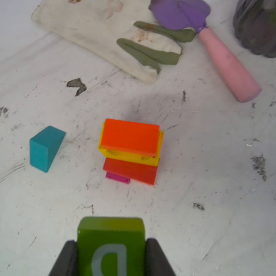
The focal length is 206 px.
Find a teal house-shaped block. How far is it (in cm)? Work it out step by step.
Position in the image: (45, 151)
Endpoints: (30, 140), (56, 153)
Apparent size = √((56 − 30)² + (153 − 140)²) = 29 px
Actual size ≈ 3.7 cm
Depth = focal length × actual size ÷ apparent size = 206 × 3.7 ÷ 29 = 26.3 cm
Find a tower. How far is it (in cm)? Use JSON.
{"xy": [130, 148], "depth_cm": 18.3}
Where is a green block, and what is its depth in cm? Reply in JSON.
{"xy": [110, 261], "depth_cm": 8.7}
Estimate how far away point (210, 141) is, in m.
0.256
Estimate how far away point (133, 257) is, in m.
0.086
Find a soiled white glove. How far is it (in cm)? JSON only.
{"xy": [98, 19], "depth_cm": 32.4}
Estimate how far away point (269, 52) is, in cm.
25.7
